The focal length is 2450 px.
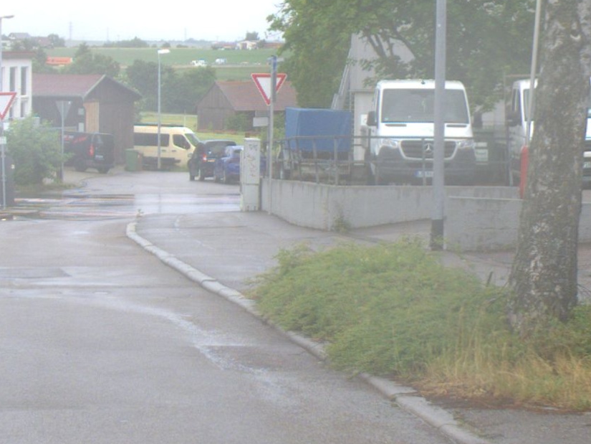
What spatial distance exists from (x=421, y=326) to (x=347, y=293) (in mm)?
3342

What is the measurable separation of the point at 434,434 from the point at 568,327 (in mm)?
2138

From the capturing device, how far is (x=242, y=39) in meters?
56.8

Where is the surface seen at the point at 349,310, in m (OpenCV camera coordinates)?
(0.42, 0.69, 19.38)

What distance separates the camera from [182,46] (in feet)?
187

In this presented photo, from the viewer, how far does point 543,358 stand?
1514 centimetres

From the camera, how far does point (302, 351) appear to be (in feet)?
62.0

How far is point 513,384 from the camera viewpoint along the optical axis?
14.9 meters

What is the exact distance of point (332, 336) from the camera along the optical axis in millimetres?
19411

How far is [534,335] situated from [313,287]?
617 cm

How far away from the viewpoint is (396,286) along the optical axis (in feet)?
66.5

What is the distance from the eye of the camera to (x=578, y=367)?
14975 mm

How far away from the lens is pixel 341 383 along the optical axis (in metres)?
16.2

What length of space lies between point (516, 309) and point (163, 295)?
31.6 feet

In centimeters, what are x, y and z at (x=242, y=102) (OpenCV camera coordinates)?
(-123, -275, 5690)

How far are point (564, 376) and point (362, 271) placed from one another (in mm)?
5996

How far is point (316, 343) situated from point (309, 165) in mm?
29522

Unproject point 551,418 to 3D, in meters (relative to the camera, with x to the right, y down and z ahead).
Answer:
(1.42, 1.08, 13.70)
